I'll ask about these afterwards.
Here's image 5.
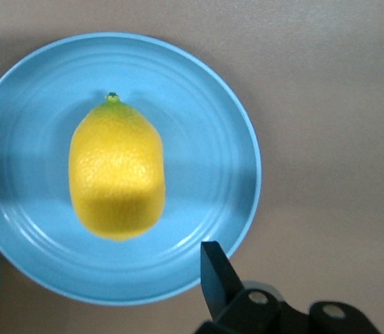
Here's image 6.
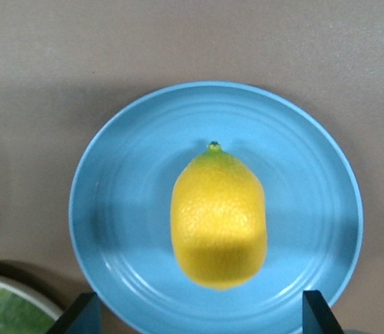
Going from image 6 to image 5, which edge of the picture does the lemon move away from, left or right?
right
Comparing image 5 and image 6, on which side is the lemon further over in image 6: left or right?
right
